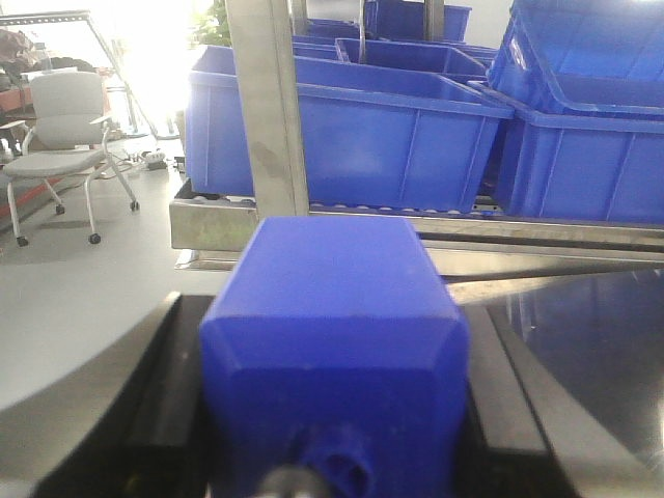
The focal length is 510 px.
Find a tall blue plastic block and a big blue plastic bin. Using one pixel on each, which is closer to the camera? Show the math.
Tall blue plastic block: pixel (335, 331), depth: about 7.7 cm
Big blue plastic bin: pixel (568, 166), depth: about 71.3 cm
Compare the depths: 7.7 < 71.3
Answer: tall blue plastic block
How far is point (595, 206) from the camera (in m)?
0.738
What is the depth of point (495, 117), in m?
0.730
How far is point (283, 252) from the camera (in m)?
0.103
